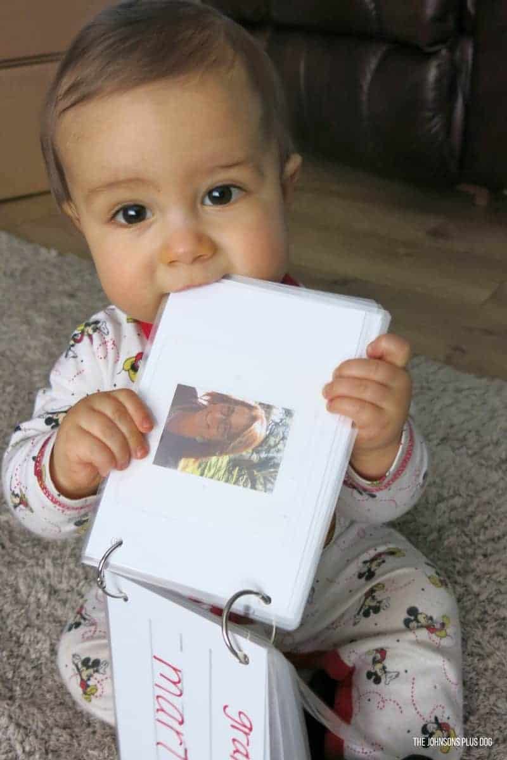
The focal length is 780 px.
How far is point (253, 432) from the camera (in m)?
0.496
